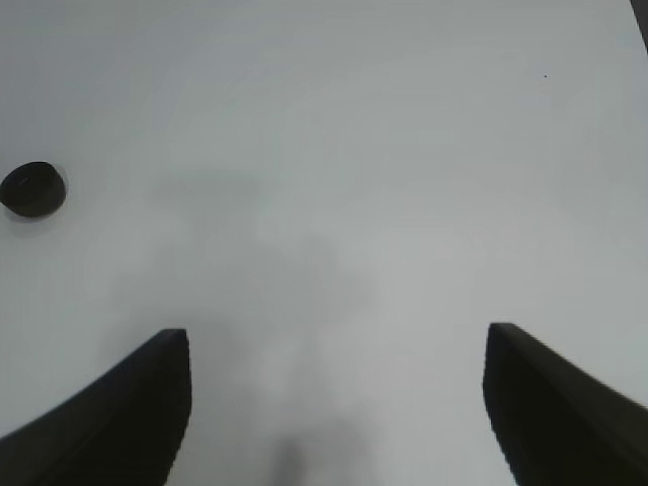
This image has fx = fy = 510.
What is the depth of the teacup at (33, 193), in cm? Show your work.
Actual size ~ 4.3 cm
Opposite edges: (33, 162), (33, 218)
Apparent size = 218 - 162 = 56 px
Distance from the camera = focal length * actual size / apparent size = 510 * 4.3 / 56 = 39.2 cm
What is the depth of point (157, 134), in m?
0.46
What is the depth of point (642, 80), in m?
0.47
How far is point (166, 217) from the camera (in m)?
0.41
